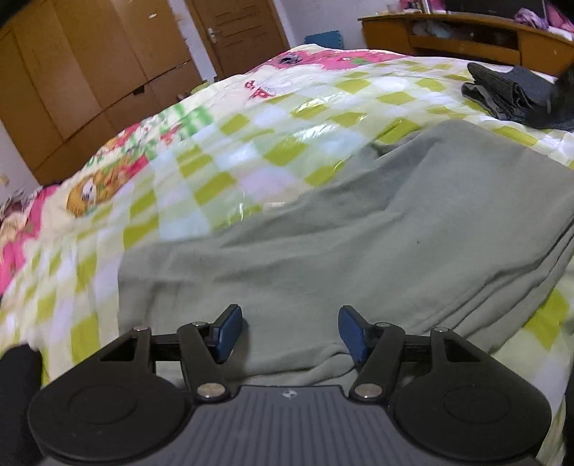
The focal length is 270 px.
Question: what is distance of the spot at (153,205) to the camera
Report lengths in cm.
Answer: The camera is 36.5 cm from the spot at (153,205).

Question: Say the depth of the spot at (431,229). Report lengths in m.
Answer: Its depth is about 0.168 m.

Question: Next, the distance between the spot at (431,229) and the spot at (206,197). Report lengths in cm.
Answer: ~25.1 cm

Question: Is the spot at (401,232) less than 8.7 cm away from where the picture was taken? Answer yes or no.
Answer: No

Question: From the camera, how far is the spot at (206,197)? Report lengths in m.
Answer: Depth: 0.312 m.

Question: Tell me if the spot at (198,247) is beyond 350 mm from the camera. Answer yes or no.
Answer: No

